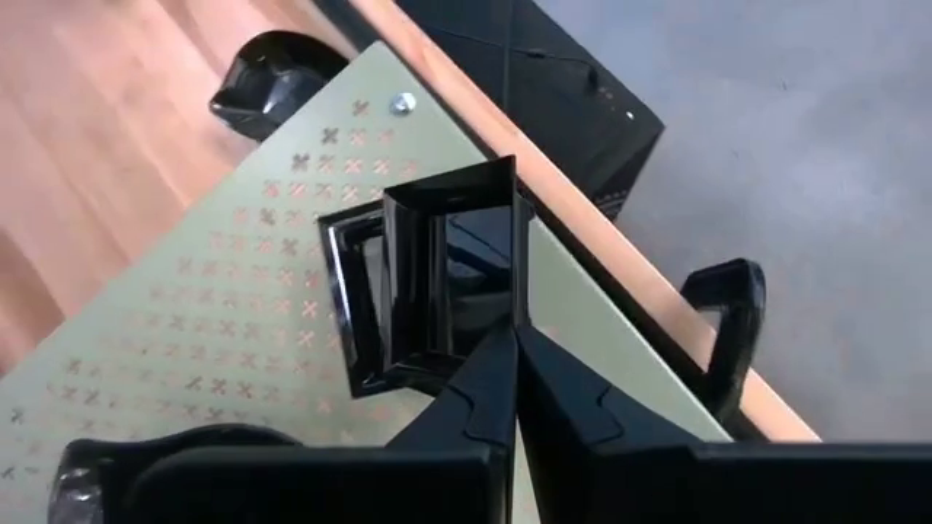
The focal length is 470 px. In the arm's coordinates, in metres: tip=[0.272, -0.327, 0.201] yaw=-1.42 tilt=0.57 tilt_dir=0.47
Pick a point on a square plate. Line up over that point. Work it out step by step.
Square plate: pixel (423, 293)
Spot straight below the gripper: (538, 345)
Offset right in the picture: about -0.035 m
Offset up in the picture: about 0.016 m
Picture right, in the arm's axes = (cos(yaw), sin(yaw)) = (cos(-1.42), sin(-1.42)) = (0.150, -0.989)
Picture up, in the arm's axes = (-sin(yaw), cos(yaw)) = (0.989, 0.150)
Move = offset right * picture right + offset up * picture up = -0.035 * (0.150, -0.989) + 0.016 * (0.989, 0.150) = (0.011, 0.037) m
Goal = tip + move = (0.272, -0.327) + (0.011, 0.037) = (0.283, -0.290) m
Length of the move = sqrt(0.011^2 + 0.037^2) = 0.039 m
Already lined up (within 0.02 m)? 0.039 >= 0.02, so no
